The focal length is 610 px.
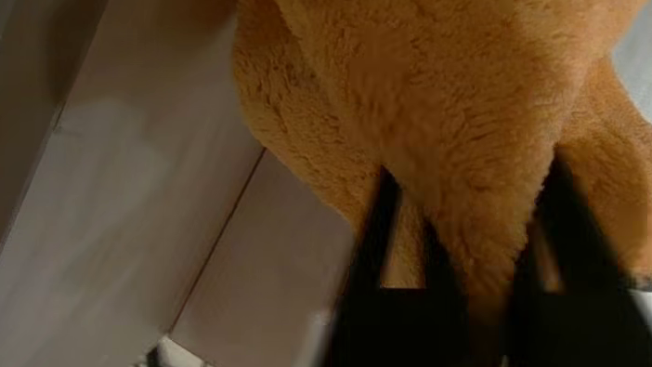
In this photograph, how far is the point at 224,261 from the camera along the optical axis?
0.995ft

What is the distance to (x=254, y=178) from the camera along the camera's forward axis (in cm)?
29.1

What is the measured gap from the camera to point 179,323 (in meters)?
0.32

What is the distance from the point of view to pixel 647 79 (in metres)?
0.23

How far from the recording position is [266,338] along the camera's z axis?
30.7 cm

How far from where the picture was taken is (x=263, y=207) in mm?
291

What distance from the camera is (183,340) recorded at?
1.057 ft

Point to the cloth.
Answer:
(466,4)

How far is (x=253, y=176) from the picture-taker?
0.956 ft
